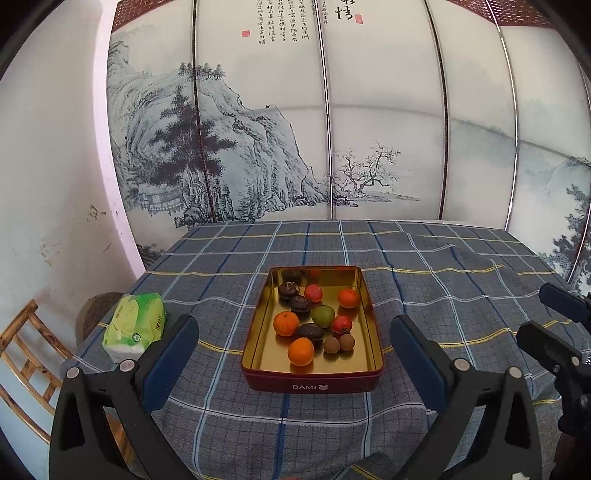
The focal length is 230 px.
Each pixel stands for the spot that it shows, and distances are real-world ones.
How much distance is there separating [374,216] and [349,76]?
58.5cm

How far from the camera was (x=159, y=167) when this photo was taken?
0.805 metres

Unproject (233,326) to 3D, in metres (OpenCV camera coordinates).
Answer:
(-0.105, 0.133, 0.372)

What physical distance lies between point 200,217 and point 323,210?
528 mm

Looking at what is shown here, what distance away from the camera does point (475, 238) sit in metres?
0.597

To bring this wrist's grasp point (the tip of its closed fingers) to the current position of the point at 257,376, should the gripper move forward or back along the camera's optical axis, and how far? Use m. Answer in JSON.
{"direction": "forward", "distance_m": 0.111}

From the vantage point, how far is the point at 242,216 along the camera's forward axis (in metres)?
0.931

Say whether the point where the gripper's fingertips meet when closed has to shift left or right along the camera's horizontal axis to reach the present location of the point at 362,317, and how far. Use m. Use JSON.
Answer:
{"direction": "right", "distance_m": 0.118}

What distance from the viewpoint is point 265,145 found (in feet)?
2.601

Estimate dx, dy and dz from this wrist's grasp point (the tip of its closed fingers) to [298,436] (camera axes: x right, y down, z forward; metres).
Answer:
(0.005, 0.179, 0.067)

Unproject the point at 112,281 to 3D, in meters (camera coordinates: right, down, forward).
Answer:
(-0.924, 0.160, 0.880)

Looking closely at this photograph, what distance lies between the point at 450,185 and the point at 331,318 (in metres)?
0.849

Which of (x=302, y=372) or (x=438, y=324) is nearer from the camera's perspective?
(x=302, y=372)

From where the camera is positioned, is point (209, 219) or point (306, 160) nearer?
point (306, 160)

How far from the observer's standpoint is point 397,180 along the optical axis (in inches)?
32.26

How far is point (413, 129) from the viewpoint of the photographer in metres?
0.714

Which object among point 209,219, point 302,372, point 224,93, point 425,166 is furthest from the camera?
point 209,219

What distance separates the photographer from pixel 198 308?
1.304 feet

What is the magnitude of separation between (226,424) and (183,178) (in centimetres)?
89.6

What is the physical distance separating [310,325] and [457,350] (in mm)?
248

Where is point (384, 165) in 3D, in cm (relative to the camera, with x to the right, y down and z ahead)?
(35.6, -33.6, 80.2)

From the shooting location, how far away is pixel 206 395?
24.9 cm

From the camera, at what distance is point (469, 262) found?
0.472 metres

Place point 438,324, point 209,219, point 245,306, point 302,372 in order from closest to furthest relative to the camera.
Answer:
1. point 302,372
2. point 438,324
3. point 245,306
4. point 209,219

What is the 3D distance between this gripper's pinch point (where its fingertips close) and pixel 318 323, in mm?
235

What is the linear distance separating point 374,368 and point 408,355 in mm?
221

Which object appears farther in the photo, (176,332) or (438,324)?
(438,324)
